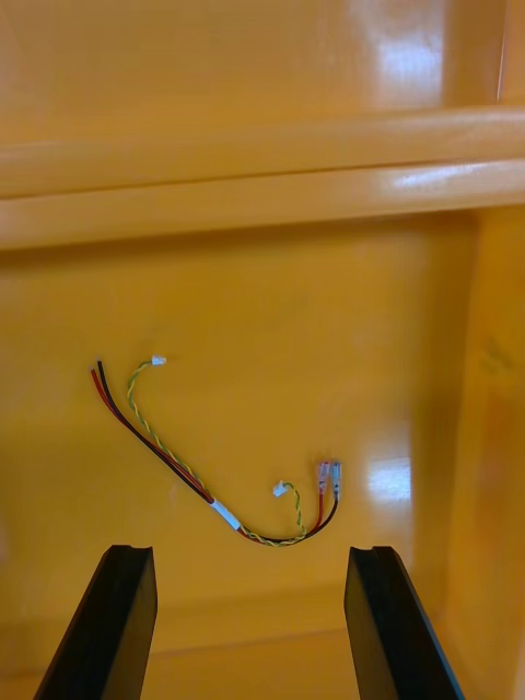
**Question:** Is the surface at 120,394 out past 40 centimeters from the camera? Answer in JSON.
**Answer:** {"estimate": false}

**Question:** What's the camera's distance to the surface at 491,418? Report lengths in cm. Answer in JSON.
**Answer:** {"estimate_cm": 22.2}

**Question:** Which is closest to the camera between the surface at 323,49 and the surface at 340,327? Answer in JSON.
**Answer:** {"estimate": "surface at 323,49"}

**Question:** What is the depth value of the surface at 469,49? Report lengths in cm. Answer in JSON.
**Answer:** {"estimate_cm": 18.5}

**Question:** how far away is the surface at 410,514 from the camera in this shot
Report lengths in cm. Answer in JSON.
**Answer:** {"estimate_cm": 26.6}

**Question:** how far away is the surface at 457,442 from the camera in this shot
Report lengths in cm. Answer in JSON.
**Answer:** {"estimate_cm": 25.1}

